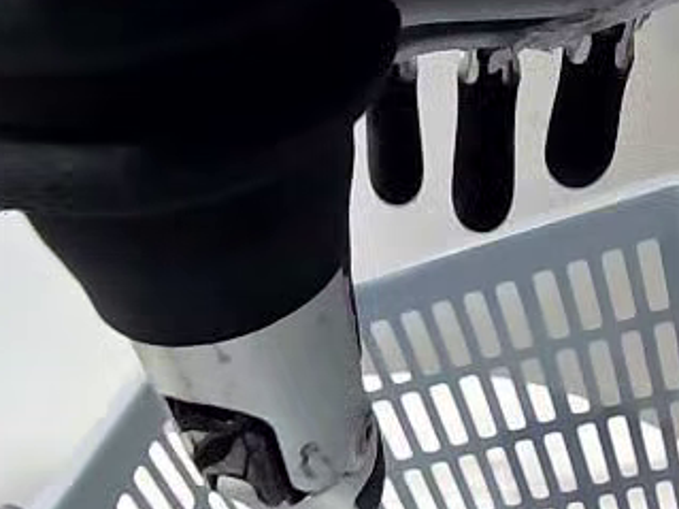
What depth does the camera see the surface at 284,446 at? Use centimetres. 11.0cm
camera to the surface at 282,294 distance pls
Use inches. 3.4in
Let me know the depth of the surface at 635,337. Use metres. 0.302m
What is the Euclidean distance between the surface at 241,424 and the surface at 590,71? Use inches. 4.1in
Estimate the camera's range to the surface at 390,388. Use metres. 0.314m
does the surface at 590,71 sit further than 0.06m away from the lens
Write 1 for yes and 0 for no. 1
